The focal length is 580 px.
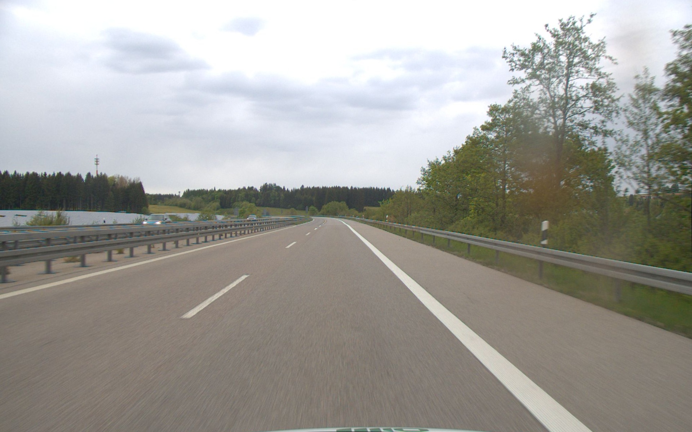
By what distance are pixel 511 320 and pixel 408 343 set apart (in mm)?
2380

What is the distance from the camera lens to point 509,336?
7473 mm

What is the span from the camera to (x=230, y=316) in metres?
8.75

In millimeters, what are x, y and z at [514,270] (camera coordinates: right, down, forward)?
(4745, 1623, 16998)

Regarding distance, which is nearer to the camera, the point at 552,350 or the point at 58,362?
the point at 58,362

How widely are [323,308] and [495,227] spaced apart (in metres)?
32.9

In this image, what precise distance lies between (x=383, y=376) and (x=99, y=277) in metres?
10.2

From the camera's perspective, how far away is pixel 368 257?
68.3 feet

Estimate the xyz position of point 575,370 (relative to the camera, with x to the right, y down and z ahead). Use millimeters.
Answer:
(2261, 1524, 5890)

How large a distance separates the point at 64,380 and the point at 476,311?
6.27 m

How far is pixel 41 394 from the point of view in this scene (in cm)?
485

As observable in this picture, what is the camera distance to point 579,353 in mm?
6608

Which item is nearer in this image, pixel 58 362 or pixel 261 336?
pixel 58 362

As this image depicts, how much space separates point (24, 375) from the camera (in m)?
5.48

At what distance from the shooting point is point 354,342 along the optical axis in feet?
23.0

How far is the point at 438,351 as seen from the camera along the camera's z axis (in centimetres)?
666

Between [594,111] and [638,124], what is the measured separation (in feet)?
35.4

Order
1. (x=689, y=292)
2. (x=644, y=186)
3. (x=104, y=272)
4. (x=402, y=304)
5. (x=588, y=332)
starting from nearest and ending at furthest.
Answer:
(x=588, y=332), (x=689, y=292), (x=402, y=304), (x=104, y=272), (x=644, y=186)

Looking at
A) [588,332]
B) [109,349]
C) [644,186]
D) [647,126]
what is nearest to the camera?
[109,349]

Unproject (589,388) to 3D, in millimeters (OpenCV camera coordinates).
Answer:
(2128, 1509, 5212)

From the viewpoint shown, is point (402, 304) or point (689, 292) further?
point (402, 304)

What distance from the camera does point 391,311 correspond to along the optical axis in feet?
30.9

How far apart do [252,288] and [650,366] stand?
8002 millimetres
